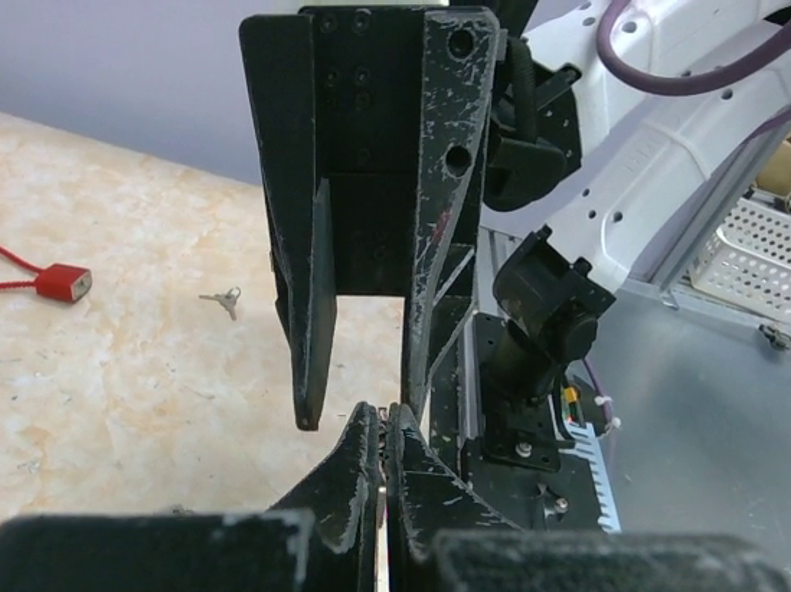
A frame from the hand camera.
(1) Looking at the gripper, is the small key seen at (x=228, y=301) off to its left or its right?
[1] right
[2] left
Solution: 2
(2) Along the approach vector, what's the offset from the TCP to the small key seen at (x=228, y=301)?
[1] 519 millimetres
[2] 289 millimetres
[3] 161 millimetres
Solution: 2
